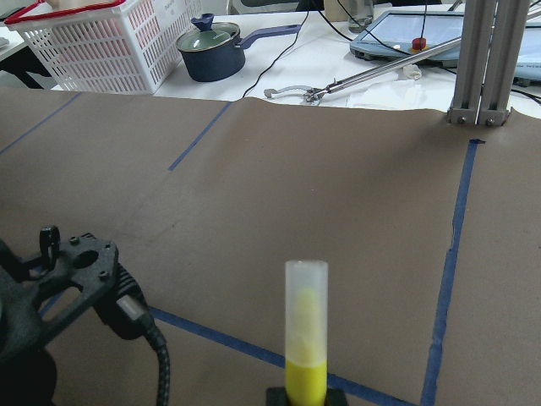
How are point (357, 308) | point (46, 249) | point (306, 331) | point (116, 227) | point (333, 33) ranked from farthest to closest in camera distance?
point (333, 33)
point (116, 227)
point (357, 308)
point (46, 249)
point (306, 331)

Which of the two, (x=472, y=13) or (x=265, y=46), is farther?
(x=265, y=46)

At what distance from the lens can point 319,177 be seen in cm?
50.8

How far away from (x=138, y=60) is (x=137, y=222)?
0.582 metres

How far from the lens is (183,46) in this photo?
0.994 meters

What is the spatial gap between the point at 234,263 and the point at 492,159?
1.076 feet

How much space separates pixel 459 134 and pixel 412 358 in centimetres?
31.1

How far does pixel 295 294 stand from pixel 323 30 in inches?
43.27

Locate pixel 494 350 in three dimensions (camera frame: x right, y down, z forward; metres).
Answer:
(0.180, 0.120, 0.314)

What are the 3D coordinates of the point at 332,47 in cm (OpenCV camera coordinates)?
(15.8, -39.8, 101.1)

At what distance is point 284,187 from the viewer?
0.507 metres

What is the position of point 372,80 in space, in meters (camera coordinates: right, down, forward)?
(0.217, -0.260, 0.841)

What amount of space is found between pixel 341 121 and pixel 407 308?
12.52 inches

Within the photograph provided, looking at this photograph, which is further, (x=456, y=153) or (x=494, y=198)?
(x=456, y=153)

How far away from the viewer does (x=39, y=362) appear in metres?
0.204

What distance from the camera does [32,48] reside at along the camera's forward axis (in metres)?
0.980

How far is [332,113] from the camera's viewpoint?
23.90 inches

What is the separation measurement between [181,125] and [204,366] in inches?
17.29

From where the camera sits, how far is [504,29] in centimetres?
42.0

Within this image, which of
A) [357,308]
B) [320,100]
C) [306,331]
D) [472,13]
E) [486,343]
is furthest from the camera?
[320,100]

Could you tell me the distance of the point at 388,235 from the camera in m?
0.418

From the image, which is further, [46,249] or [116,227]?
[116,227]

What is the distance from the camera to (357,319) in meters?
0.357
